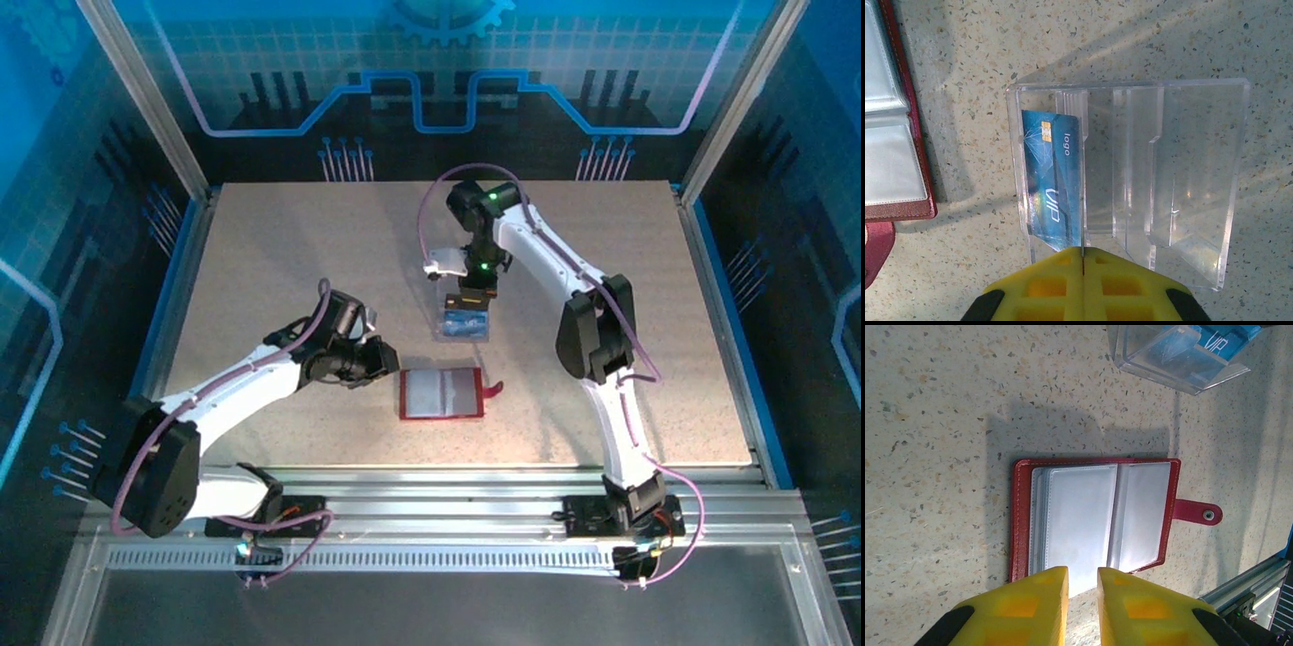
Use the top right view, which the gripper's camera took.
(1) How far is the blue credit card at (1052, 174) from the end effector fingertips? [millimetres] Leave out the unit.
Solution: 59
